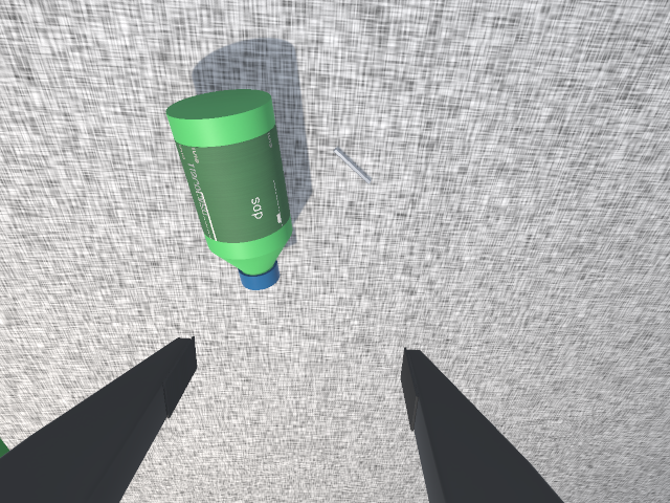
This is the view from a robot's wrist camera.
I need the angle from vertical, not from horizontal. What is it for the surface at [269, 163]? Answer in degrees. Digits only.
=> 32
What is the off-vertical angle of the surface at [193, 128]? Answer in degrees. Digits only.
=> 71
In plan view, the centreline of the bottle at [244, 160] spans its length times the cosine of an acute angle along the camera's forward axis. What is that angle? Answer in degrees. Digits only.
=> 1
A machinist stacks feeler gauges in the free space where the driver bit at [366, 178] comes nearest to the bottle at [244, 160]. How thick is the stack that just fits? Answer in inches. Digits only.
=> 1.6
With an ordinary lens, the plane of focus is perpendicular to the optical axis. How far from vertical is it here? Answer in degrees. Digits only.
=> 55
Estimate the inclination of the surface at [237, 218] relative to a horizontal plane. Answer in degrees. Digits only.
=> 4
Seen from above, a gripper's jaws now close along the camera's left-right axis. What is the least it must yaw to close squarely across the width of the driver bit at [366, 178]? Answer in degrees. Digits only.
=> 42
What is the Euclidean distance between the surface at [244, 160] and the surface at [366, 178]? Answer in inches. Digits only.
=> 4.0
